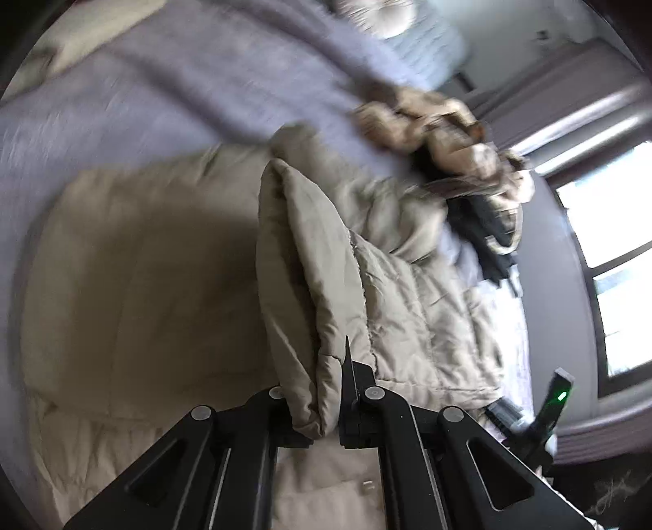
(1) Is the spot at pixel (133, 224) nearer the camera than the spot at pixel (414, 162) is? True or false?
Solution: True.
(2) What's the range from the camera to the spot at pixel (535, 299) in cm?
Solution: ~98.8cm.
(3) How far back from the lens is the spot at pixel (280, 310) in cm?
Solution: ~9.1cm.
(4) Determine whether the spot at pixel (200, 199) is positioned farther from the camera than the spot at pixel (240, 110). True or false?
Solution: False.
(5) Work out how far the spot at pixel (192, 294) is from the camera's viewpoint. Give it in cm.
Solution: ~14.5cm.
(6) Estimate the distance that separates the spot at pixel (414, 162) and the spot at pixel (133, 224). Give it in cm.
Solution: ~57.8cm.
